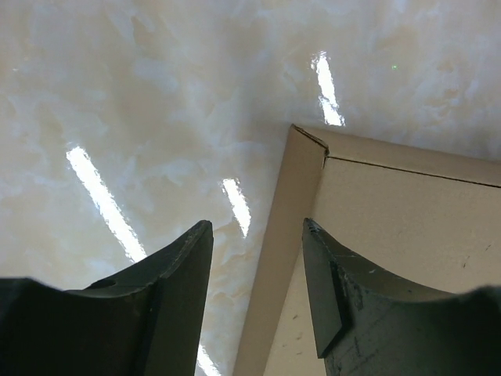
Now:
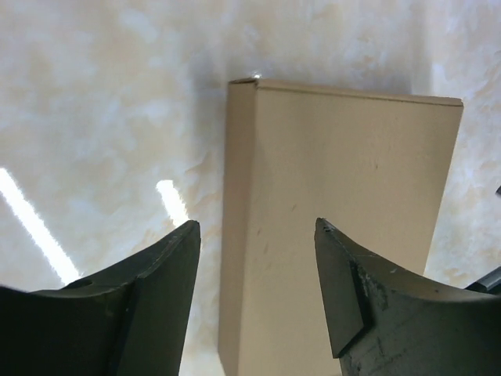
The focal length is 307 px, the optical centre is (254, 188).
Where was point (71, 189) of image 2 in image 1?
[89, 251]
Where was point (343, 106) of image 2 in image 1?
[408, 184]
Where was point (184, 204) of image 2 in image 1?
hidden
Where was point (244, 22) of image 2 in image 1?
[285, 60]
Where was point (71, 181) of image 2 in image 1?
[89, 243]
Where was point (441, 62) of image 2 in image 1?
out of view
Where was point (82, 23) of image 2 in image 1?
[92, 78]
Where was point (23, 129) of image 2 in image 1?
[38, 194]
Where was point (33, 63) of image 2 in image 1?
[42, 125]
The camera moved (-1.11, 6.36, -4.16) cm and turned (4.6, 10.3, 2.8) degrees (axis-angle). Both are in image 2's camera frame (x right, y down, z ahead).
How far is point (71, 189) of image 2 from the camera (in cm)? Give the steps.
Same point in image 1: (89, 251)
Lens distortion: small
Without the rotation = (89, 251) rotated by (-4.6, -10.3, -2.8) degrees = (9, 298)
Disparity in y = 298 - 189 = 109 px
Pixels from centre = 298 - 188 = 110 px
Depth = (focal length * move down - pixels from centre * move ahead) / disparity = (307 * 6.36 - 110 * (-4.16)) / 109 = (1952.52 - (-457.6)) / 109 = 2410.12 / 109 = 22.1 cm
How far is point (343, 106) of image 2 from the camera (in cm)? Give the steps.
Same point in image 1: (408, 184)
Lens distortion: small
Without the rotation = (408, 184) rotated by (-4.6, -10.3, -2.8) degrees = (344, 202)
Disparity in y = 202 - 106 = 96 px
Pixels from centre = 202 - 188 = 14 px
Depth = (focal length * move down - pixels from centre * move ahead) / disparity = (307 * 6.36 - 14 * (-4.16)) / 96 = (1952.52 - (-58.24)) / 96 = 2010.76 / 96 = 20.9 cm
